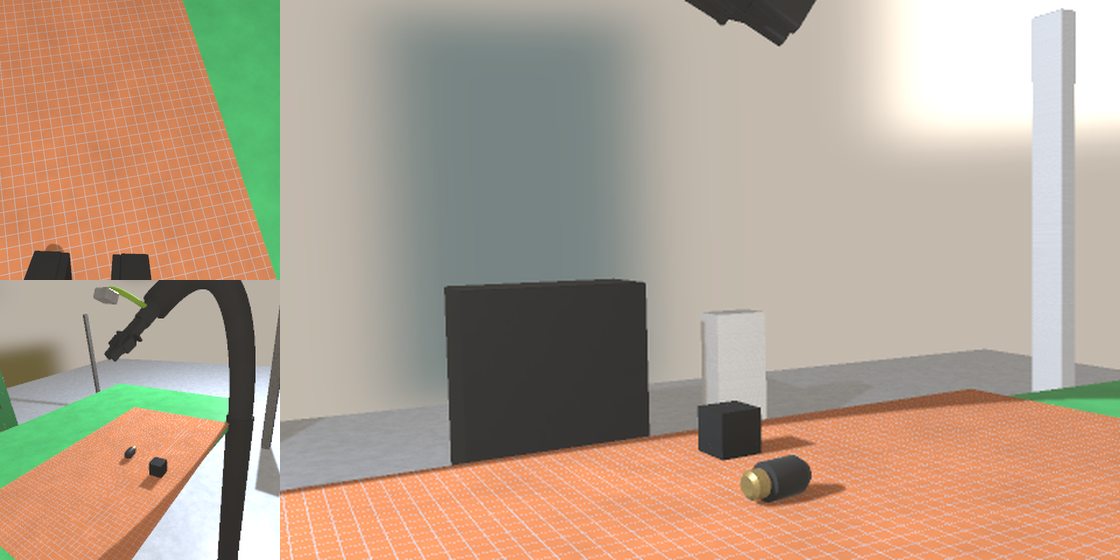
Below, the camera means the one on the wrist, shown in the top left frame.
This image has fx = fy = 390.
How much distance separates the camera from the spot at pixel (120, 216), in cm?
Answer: 40.7 cm
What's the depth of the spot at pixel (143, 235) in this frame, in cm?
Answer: 40.3 cm
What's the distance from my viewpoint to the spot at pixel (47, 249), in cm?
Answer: 38.7 cm
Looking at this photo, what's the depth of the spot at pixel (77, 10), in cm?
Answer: 50.0 cm
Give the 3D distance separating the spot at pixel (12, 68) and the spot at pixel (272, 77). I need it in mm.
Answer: 323 mm
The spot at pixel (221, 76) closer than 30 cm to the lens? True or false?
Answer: False
